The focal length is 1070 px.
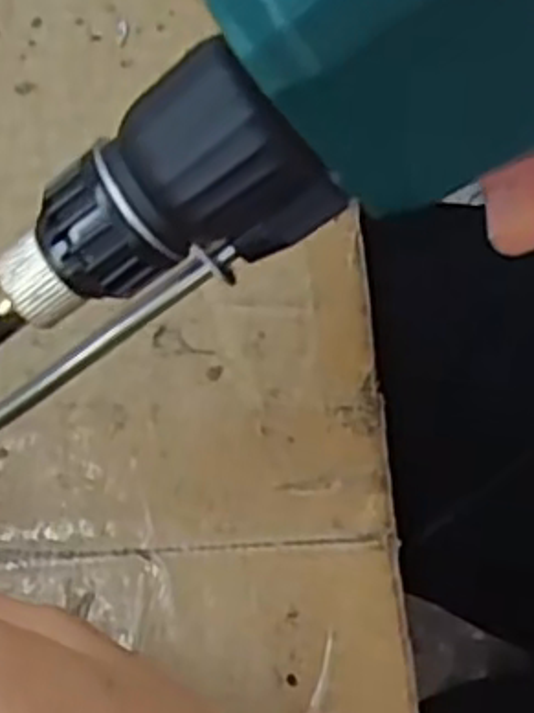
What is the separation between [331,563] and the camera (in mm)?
199

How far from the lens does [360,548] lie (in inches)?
7.88

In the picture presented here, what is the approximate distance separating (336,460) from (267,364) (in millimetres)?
24

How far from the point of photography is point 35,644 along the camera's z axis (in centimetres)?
12.9

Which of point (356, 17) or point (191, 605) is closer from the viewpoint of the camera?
point (356, 17)

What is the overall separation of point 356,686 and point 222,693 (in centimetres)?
2.4

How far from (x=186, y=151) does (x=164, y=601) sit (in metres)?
0.092

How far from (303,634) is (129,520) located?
0.126 feet

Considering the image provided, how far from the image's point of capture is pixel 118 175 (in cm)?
14.0

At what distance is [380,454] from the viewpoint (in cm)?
20.9

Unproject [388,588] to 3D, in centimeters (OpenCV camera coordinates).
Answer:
(2.2, 4.3, 19.8)

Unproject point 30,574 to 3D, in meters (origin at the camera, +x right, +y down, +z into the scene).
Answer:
(-0.044, 0.040, 0.194)

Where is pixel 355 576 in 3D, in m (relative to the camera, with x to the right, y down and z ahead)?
(0.016, 0.041, 0.198)

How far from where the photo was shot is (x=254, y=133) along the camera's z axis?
0.441 feet

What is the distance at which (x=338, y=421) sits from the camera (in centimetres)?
21.0

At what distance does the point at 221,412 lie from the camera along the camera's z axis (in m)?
0.209

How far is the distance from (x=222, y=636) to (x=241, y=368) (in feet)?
0.173

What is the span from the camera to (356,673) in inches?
7.53

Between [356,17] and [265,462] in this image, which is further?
[265,462]
